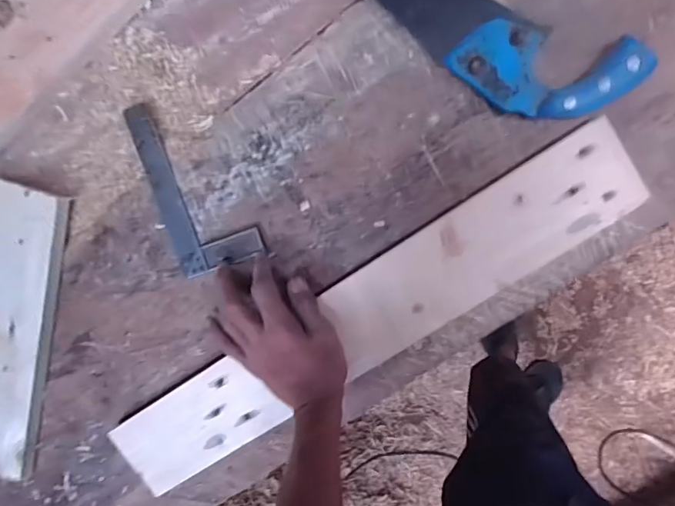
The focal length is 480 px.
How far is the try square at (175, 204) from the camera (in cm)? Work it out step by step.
Opposite edges: (142, 102), (214, 270)
True size ~ 19.9 cm
Apparent size = sqrt((214 - 142)**2 + (270 - 102)**2) = 183 px
Depth = focal length * true size / apparent size = 480 * 19.9 / 183 = 52.2 cm
